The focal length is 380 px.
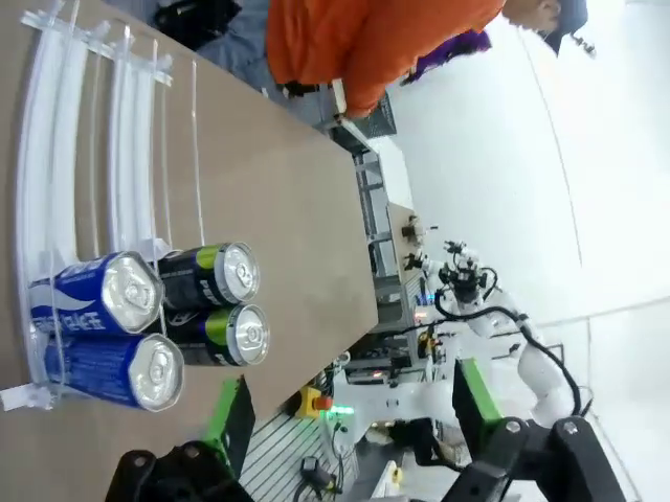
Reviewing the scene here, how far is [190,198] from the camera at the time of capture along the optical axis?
1.597 feet

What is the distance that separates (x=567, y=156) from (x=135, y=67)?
4.642 meters

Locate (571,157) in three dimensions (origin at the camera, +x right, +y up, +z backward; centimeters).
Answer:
(278.0, 117.4, -379.4)

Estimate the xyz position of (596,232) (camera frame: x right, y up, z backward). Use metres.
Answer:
(3.080, 0.284, -3.763)

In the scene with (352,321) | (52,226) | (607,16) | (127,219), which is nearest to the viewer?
(52,226)

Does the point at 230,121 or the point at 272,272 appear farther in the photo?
the point at 272,272

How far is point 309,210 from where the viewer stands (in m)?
0.862

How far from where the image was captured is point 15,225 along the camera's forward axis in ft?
0.791

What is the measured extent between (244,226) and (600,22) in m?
5.118

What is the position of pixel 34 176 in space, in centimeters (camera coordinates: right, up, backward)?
(-27.2, 7.3, -26.1)

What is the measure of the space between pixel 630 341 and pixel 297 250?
188.42 inches

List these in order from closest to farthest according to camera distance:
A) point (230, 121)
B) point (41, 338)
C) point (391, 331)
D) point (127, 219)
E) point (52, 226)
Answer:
1. point (41, 338)
2. point (52, 226)
3. point (127, 219)
4. point (230, 121)
5. point (391, 331)

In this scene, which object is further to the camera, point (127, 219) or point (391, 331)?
point (391, 331)

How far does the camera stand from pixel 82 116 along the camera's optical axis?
1.036ft

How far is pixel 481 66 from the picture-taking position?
4038 mm

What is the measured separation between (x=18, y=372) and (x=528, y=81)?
4.976 meters

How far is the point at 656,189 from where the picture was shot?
3.338 m

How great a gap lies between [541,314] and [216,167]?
4488mm

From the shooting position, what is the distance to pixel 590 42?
10.907 ft

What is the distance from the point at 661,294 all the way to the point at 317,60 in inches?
191.12

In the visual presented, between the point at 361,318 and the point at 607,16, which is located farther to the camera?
the point at 607,16

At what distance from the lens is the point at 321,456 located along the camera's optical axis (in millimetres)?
997

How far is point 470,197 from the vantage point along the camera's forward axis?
4.314 m
